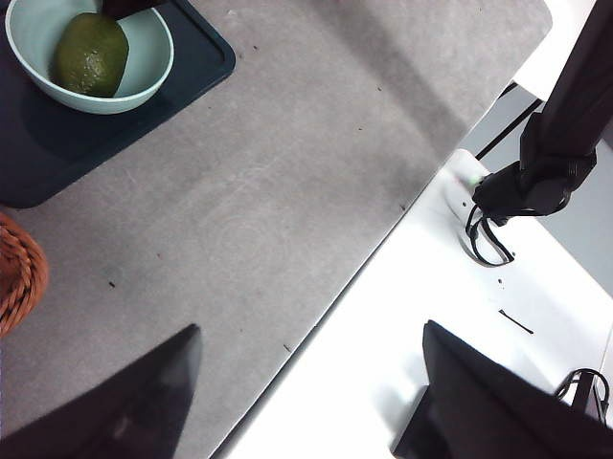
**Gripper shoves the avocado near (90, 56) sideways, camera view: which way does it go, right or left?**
left

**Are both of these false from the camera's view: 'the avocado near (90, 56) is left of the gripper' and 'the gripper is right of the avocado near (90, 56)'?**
no

